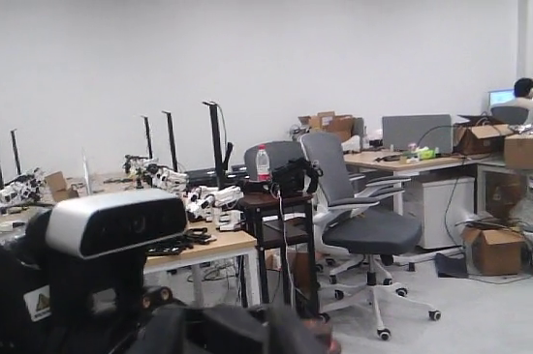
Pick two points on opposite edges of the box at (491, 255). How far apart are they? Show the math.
True size: about 30.1 cm
Opposite edges: (491, 275), (493, 229)
Apparent size = sqrt((493 - 491)^2 + (275 - 229)^2) = 46 px
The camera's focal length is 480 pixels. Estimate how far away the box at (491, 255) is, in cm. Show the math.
Distance from the camera = focal length * true size / apparent size = 480 * 30.1 / 46 = 314.1 cm
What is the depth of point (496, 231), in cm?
313.6
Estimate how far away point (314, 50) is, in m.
4.775
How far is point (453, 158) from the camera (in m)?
3.416
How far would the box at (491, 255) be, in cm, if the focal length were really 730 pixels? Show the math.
Distance from the camera = focal length * true size / apparent size = 730 * 30.1 / 46 = 477.7 cm
